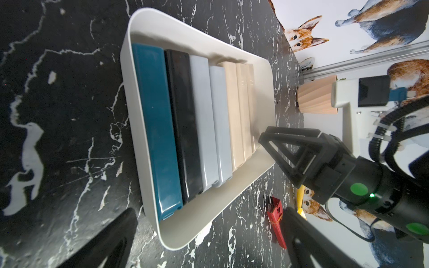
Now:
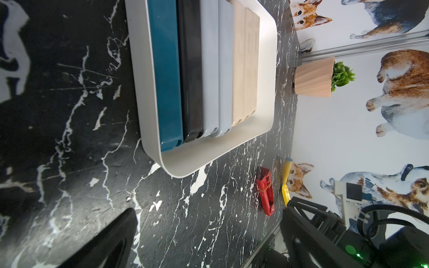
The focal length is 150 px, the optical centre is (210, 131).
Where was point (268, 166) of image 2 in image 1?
[279, 194]
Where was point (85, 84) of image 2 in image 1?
[90, 171]
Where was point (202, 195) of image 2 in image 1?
[209, 244]
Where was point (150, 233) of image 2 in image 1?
out of view
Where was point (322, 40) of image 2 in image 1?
[322, 57]
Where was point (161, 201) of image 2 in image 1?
[165, 261]
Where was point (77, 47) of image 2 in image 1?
[84, 141]
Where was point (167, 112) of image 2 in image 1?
[164, 186]
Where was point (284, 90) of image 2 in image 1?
[288, 113]
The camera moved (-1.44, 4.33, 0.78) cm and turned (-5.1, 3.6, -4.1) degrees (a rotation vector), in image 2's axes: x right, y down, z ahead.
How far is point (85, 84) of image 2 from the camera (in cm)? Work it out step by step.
Same point in image 1: (90, 171)
Lens distortion: small
With the camera's turn undone = (90, 171) rotated by (5.1, -3.6, 4.1) degrees = (74, 150)
Shift in y = 150 - 84 = 66 px
Pixels from centre = 150 - 131 = 19 px
Depth = (focal length * move down - pixels from centre * move ahead) / shift = (150 * 4.33 - 19 * 0.78) / 66 = (649.5 - 14.82) / 66 = 634.68 / 66 = 9.6 cm
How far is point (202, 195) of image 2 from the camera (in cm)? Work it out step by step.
Same point in image 1: (209, 244)
Lens distortion: small, but non-square pixels can throw off triangulation
Depth by eye ~ 21.7 cm
